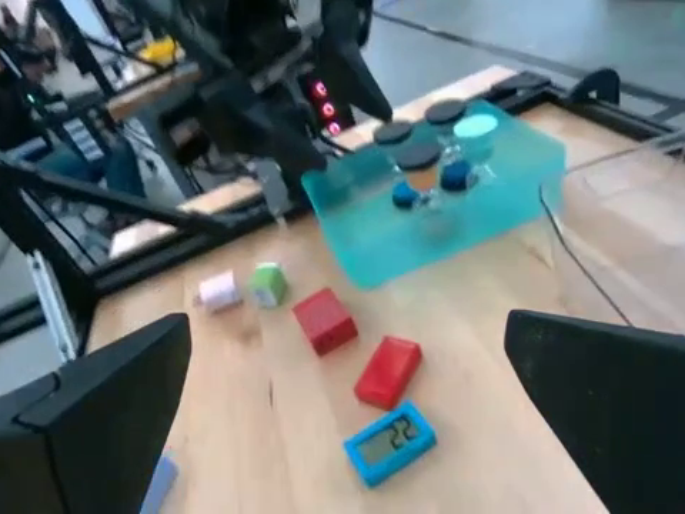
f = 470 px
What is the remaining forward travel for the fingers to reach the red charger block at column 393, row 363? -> The red charger block at column 393, row 363: 0.241 meters.
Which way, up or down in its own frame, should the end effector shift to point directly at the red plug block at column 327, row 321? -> You'd move down.
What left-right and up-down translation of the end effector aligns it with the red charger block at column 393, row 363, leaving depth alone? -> Shift it 0.059 meters right and 0.170 meters down.
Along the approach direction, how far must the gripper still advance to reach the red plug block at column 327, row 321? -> 0.298 meters or so.
